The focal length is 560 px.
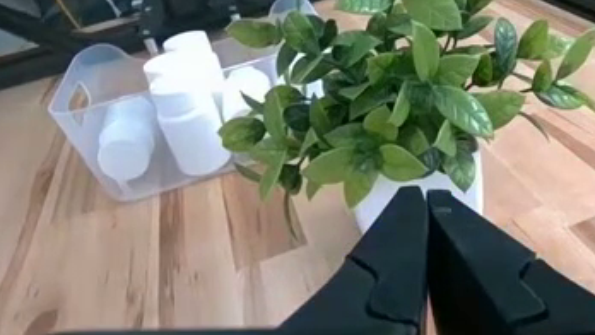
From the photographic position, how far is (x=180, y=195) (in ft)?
1.35

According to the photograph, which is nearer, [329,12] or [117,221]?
[117,221]

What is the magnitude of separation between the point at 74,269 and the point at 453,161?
265 millimetres

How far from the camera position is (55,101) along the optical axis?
40.9 centimetres

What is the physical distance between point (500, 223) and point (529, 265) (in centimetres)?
25.1

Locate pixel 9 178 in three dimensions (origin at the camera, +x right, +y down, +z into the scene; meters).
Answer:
(-0.235, 0.007, 0.498)

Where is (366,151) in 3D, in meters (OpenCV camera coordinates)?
(0.028, -0.007, 0.220)

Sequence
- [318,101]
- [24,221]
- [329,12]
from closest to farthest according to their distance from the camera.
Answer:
[318,101] → [24,221] → [329,12]

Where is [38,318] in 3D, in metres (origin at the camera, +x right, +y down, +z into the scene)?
(-0.144, 0.084, 0.345)

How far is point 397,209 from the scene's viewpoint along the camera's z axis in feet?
0.31

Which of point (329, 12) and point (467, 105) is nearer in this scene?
point (467, 105)

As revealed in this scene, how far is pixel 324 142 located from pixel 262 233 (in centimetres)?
13.9

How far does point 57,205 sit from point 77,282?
103 millimetres

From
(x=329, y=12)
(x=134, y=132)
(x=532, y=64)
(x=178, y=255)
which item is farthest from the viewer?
(x=329, y=12)

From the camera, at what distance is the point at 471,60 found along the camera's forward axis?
203 millimetres

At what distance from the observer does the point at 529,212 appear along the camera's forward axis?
0.30m

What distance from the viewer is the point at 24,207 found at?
45.4 cm

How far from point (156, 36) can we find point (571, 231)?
55.7 cm

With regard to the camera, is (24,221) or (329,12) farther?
(329,12)

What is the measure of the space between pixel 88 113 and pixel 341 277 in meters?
0.35

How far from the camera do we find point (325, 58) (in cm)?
21.7

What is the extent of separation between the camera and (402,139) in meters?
0.21

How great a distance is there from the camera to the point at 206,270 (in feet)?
1.12
